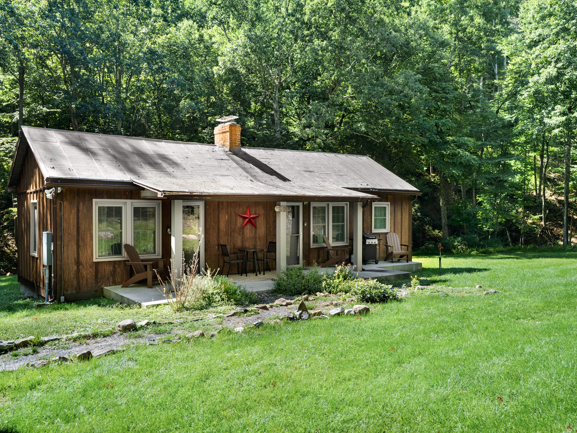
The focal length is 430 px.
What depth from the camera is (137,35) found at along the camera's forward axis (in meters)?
22.0

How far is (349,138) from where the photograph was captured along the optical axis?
2437 centimetres

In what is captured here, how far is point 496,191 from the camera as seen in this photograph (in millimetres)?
21967

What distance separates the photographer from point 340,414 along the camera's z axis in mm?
3607

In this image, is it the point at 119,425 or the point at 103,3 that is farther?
the point at 103,3

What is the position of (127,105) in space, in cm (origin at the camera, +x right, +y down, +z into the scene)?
(-820, -568, 2220)

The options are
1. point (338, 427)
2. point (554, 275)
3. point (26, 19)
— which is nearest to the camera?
point (338, 427)

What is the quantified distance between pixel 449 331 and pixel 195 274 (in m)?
6.01

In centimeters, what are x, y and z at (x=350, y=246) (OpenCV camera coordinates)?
(193, 93, 1337)

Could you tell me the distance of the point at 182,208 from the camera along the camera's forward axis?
10.2 meters

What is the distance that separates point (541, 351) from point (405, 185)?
10144 mm

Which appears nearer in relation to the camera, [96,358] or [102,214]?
[96,358]

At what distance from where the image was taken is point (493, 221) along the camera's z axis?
22464 millimetres

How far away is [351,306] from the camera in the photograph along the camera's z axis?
306 inches

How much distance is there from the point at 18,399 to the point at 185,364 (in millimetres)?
1536

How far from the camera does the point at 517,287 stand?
378 inches

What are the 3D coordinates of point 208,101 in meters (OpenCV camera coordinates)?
(-4.32, -6.27, 23.59)

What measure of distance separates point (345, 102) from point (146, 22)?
11358 millimetres

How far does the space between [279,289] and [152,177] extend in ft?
12.8

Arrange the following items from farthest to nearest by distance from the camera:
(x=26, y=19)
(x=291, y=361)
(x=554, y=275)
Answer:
1. (x=26, y=19)
2. (x=554, y=275)
3. (x=291, y=361)

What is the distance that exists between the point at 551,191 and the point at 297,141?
16.0 metres

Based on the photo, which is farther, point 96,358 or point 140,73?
point 140,73

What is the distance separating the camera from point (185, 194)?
8.40m
